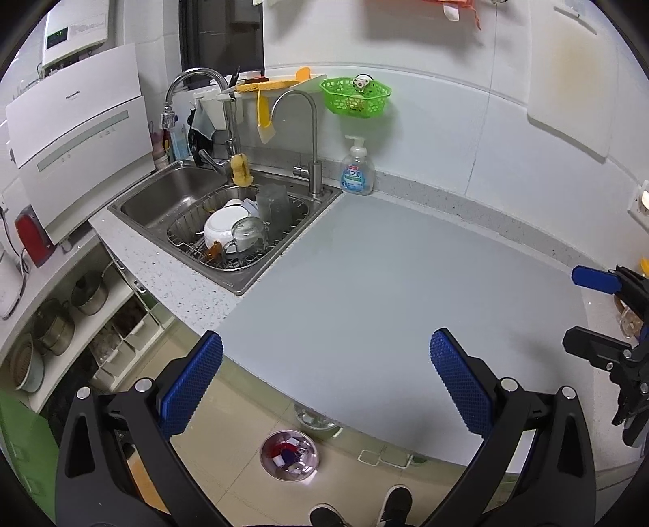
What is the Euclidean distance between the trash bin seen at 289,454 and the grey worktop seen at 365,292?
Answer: 32.7 inches
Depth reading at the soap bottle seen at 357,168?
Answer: 22.7 inches
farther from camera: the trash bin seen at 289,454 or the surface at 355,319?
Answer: the trash bin seen at 289,454
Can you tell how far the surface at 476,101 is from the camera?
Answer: 14.7 inches
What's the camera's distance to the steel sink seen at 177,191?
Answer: 34.5 inches
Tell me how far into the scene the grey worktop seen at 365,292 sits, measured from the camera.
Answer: 15.8 inches
